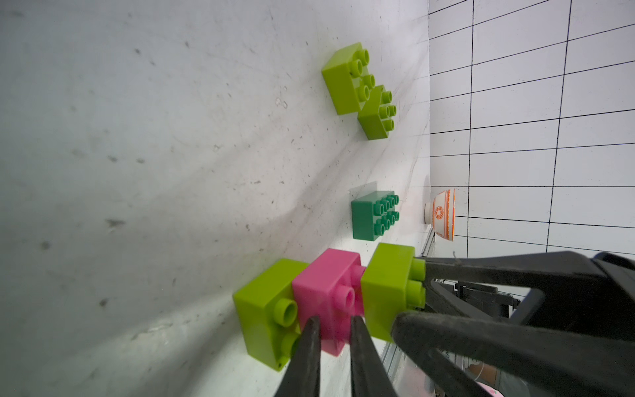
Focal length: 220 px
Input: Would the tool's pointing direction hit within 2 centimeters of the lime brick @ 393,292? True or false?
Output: false
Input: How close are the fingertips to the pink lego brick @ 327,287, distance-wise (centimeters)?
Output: 1.8
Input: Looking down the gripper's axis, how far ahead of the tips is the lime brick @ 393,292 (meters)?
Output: 0.006
